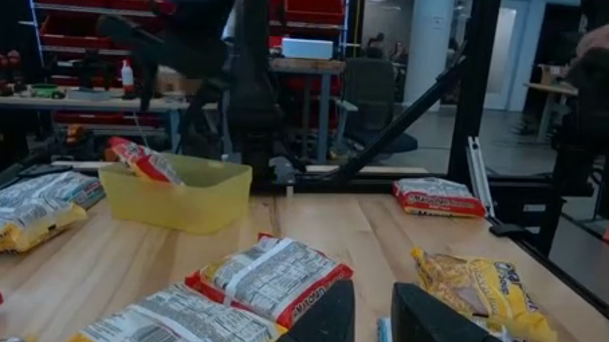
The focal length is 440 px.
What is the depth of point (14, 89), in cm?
265.0
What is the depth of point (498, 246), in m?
0.607
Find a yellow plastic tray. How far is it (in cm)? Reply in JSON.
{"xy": [195, 208], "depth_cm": 55.3}
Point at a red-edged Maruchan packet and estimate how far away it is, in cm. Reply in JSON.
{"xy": [433, 196], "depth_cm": 68.8}
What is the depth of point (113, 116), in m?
2.798
